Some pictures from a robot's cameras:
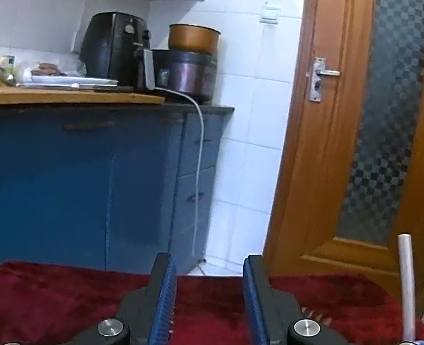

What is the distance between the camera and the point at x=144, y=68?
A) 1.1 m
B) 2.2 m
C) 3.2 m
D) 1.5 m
A)
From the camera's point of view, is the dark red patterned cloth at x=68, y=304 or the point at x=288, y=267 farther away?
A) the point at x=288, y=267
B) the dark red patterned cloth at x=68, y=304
A)
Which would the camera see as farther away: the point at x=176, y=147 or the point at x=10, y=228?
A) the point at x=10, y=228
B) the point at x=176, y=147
B)
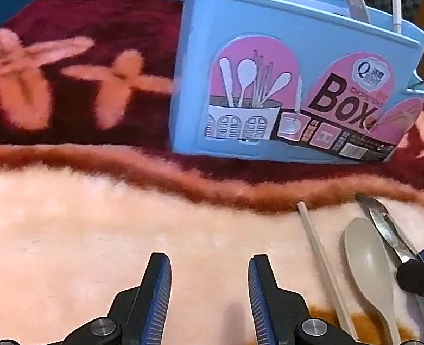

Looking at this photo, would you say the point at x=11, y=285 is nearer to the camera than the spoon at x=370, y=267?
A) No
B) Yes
B)
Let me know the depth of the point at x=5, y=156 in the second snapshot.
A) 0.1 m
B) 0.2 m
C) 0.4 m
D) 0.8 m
B)
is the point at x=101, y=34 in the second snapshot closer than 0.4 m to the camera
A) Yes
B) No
A)
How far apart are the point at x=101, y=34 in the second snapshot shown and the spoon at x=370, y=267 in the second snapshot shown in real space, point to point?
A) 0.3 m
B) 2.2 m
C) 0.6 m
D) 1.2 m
A)
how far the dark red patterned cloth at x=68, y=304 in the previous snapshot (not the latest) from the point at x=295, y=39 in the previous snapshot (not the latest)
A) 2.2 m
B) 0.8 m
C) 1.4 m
C)
